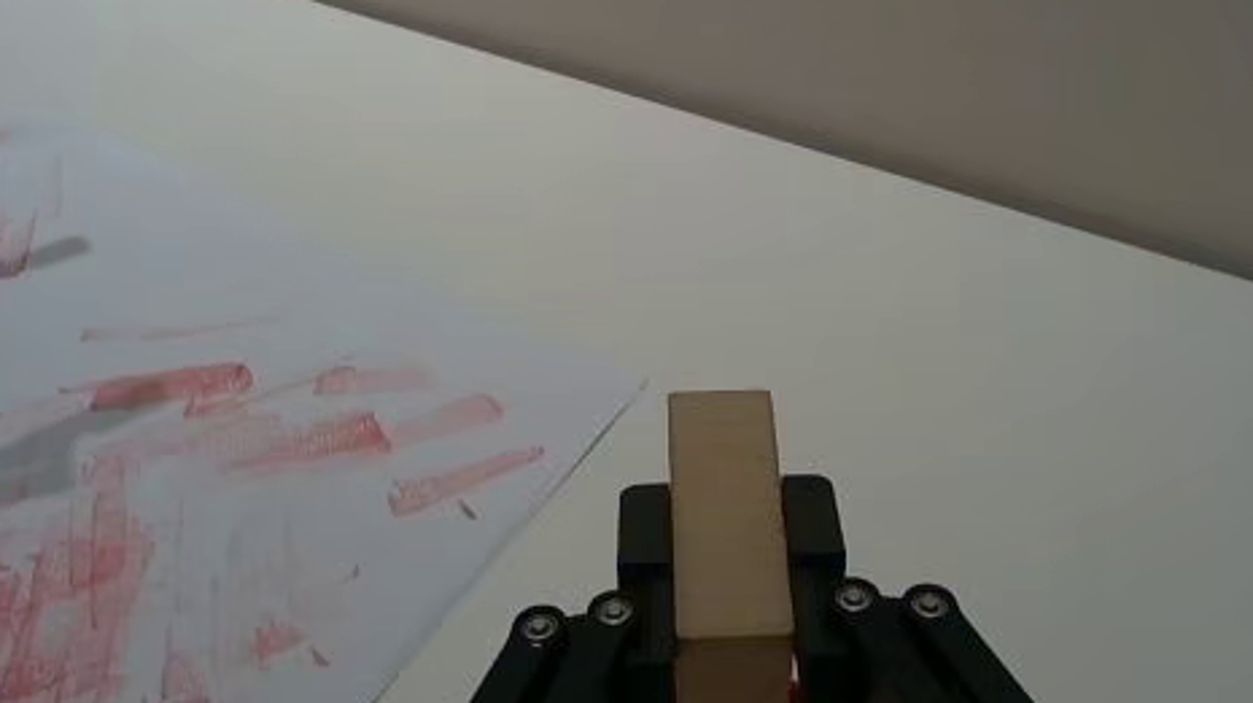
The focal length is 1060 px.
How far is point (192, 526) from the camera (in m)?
0.27
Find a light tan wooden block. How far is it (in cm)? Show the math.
Position in the image: (728, 542)
Edge pixels: (673, 557), (789, 553)
Size in the image = √((789 − 673)² + (557 − 553)²) = 116 px
Real size ≈ 1.7 cm
Distance from the camera = focal length × real size / size in the image = 1060 × 1.7 / 116 = 15.5 cm
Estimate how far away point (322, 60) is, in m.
0.46
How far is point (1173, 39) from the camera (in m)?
0.37
